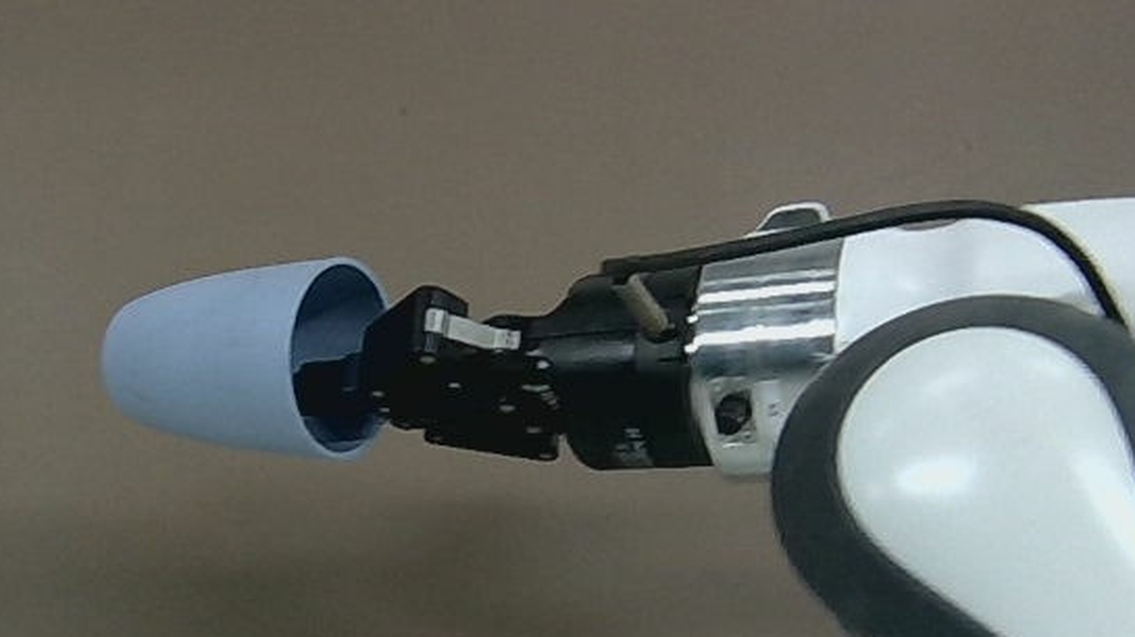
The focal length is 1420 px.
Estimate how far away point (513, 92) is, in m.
0.875
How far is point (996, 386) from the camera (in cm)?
34.1
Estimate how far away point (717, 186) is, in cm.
87.0
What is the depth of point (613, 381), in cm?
50.1
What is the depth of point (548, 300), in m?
0.859
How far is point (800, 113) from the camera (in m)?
0.876
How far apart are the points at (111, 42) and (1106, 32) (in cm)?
61.6
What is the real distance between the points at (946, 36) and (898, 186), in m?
0.100
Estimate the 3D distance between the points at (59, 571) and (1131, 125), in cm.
71.1
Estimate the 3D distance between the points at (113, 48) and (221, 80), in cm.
7.0
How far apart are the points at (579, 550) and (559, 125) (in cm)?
26.2
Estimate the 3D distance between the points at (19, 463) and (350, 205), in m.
0.254
